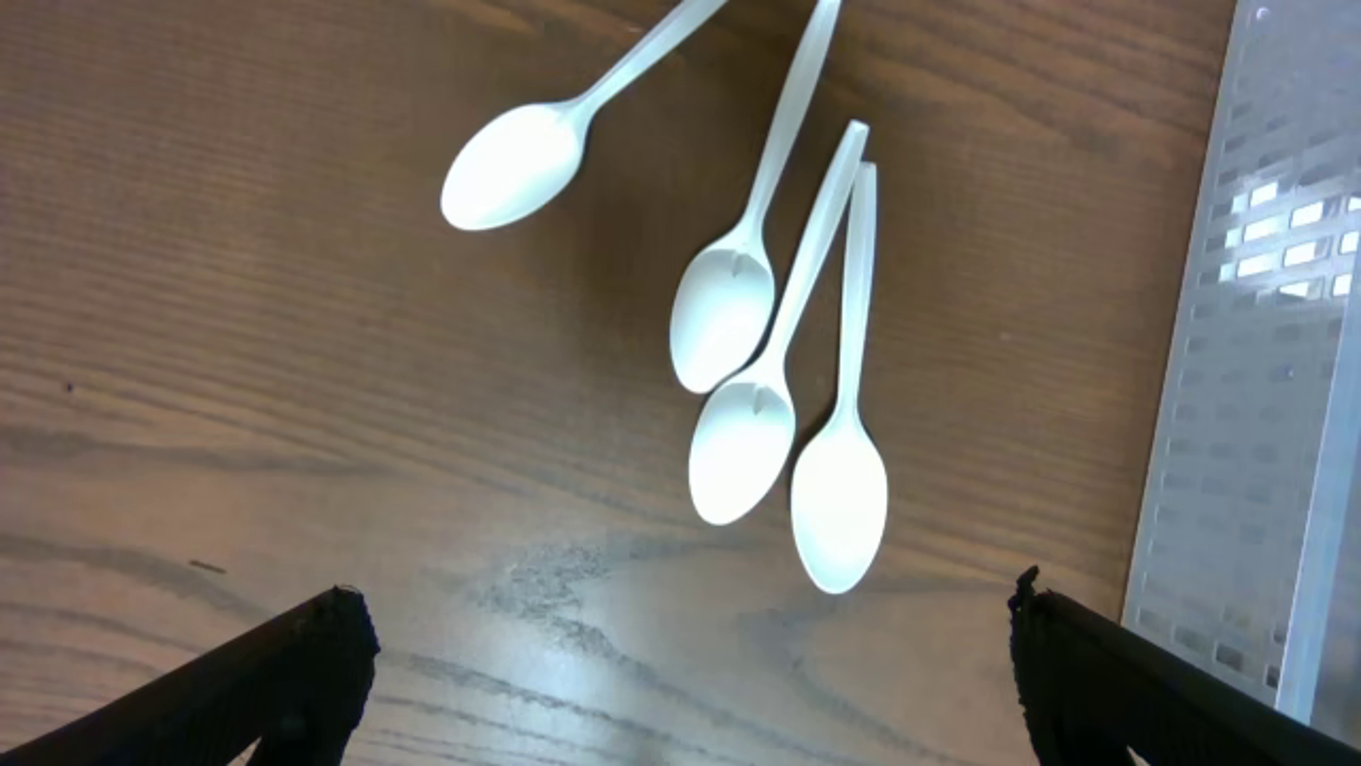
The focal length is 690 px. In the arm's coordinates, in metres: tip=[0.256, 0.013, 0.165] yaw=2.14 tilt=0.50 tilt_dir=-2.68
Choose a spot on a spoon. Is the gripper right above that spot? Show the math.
Spoon: pixel (745, 433)
Where the gripper would land: (654, 489)
Error right in the image: about 0.035 m
Error up in the image: about 0.023 m
Image right, in the arm's axes = (cos(yaw), sin(yaw)) = (cos(2.14), sin(2.14)) = (-0.539, 0.842)
Image up, in the arm's axes = (-sin(yaw), cos(yaw)) = (-0.842, -0.539)
Move = error right * image right + error up * image up = 0.035 * (-0.539, 0.842) + 0.023 * (-0.842, -0.539) = (-0.038, 0.017) m
New position = tip + move = (0.256, 0.013) + (-0.038, 0.017) = (0.218, 0.030) m
Distance to move = sqrt((-0.038)^2 + 0.017^2) = 0.042 m
Lined up (within 0.02 m)? 0.042 >= 0.02, so no
